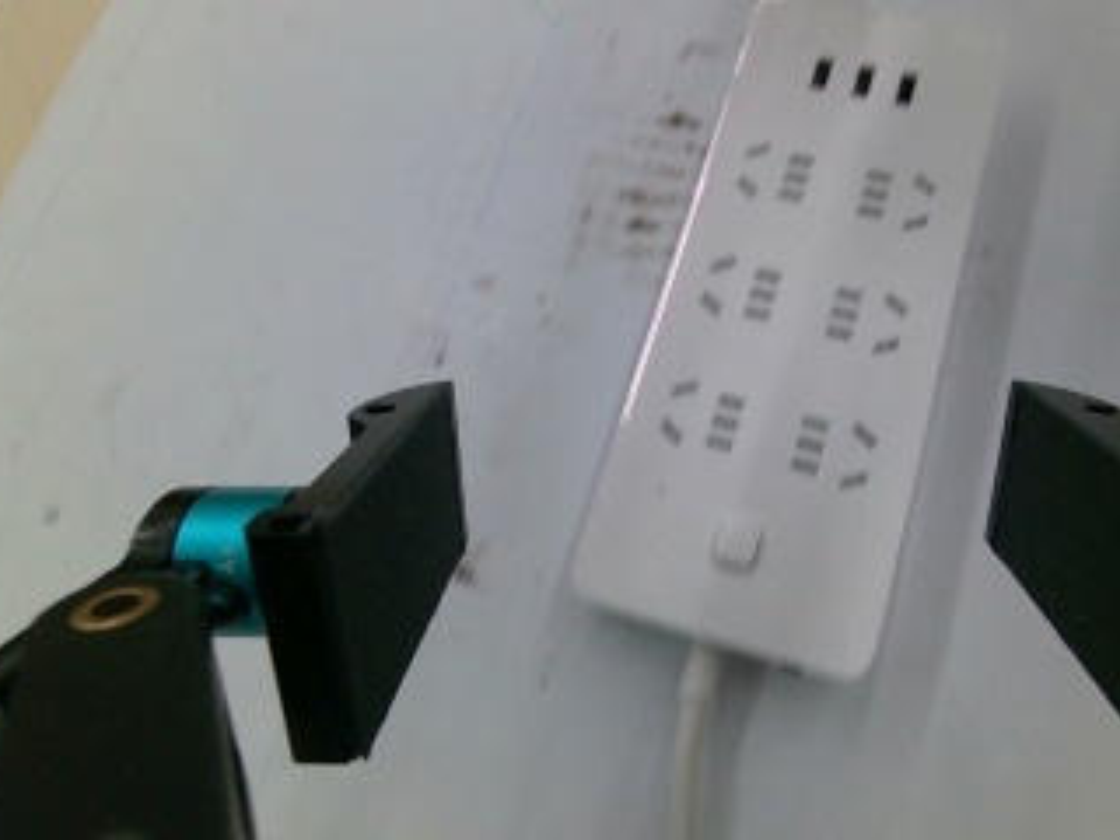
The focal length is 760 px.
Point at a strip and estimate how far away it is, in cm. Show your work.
Position in the image: (806, 316)
Edges: (665, 288), (938, 366)
Span in pixels = √((938 - 665)² + (366 - 288)²) = 284 px
True span ≈ 8.5 cm
Depth = focal length × true span / span in pixels = 760 × 8.5 / 284 = 22.7 cm
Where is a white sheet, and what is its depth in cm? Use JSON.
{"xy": [302, 211], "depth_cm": 29.2}
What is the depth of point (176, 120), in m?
0.31
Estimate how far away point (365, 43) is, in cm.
31.2
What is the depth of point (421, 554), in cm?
9.4
